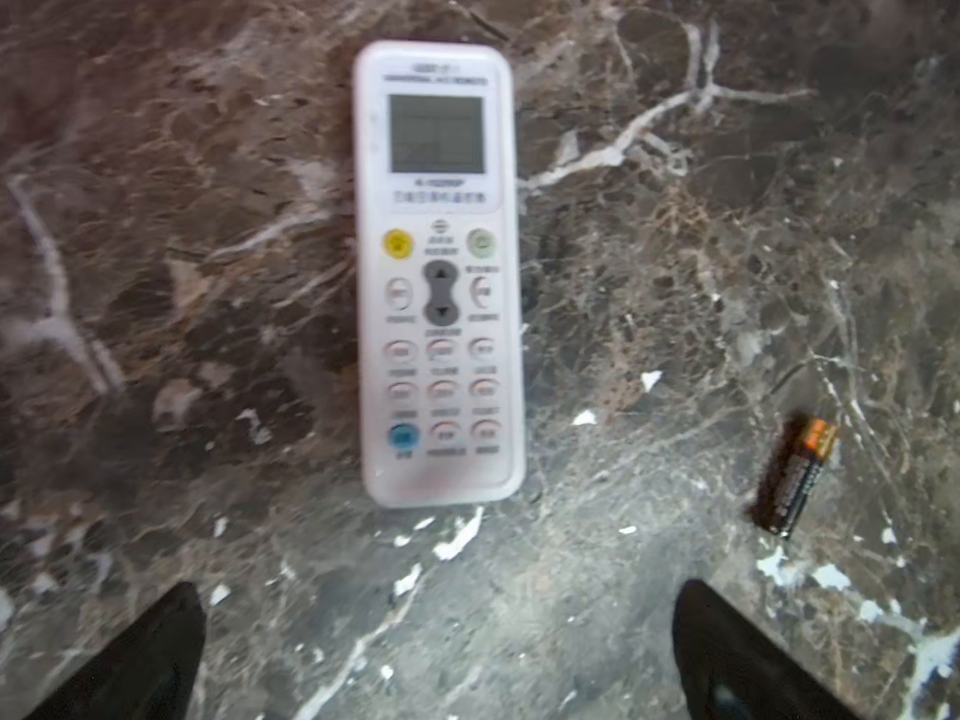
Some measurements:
Prompt: distance from camera to the slim dark battery? Measure in centimetres. Number only.
Response: 17.6

Prompt: distance from camera to the slim white plastic remote control? Measure in centimetres. Number only.
Response: 15.2

Prompt: Do you know how wide the slim white plastic remote control is? Measure in centimetres. Number only.
Response: 4.9

Prompt: Next: overall length of the slim white plastic remote control. Measure in centimetres. Number only.
Response: 13.2

